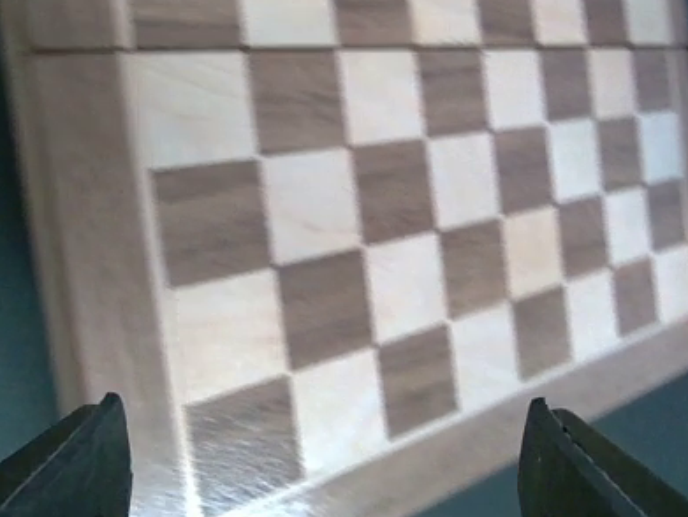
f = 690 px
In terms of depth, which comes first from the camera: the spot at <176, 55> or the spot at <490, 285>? the spot at <176, 55>
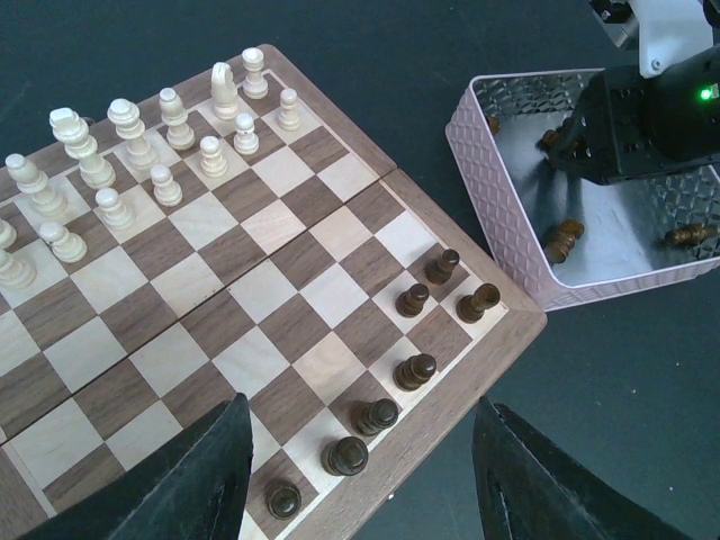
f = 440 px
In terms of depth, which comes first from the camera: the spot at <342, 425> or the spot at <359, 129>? the spot at <342, 425>
